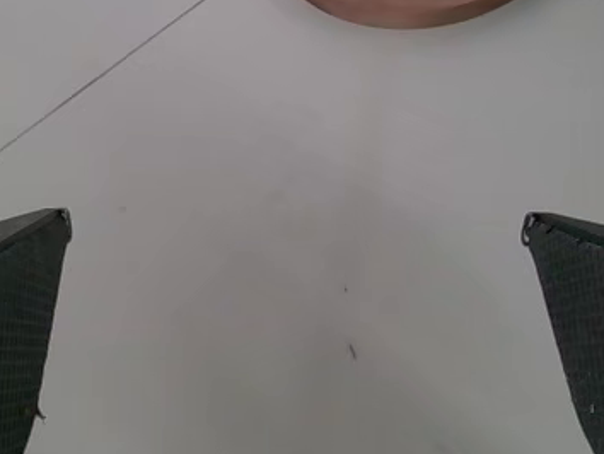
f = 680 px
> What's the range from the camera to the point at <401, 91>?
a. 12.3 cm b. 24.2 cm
b
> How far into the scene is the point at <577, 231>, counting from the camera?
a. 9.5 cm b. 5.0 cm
a
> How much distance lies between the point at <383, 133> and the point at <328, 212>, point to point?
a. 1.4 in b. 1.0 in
a
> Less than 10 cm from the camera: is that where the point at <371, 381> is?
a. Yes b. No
b
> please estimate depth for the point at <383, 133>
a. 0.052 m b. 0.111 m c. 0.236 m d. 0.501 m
c
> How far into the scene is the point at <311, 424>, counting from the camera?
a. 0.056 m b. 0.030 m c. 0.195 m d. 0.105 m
c
